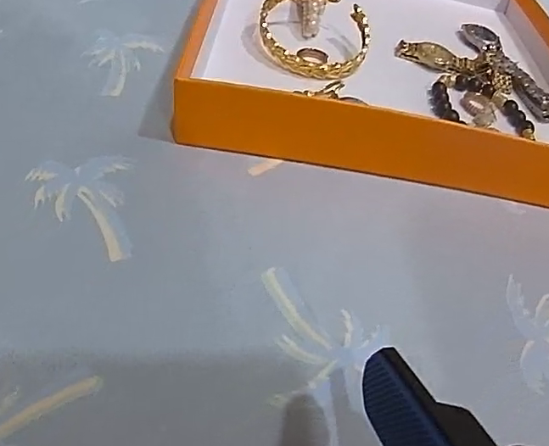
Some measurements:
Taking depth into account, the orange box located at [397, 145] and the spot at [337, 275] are 58 mm apart.
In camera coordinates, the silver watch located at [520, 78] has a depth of 266 mm.
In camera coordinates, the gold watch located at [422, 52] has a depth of 271 mm.
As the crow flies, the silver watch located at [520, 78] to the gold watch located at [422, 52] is 60 mm.
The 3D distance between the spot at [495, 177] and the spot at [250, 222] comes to 104 mm.
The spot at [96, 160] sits 192 mm from the camera.
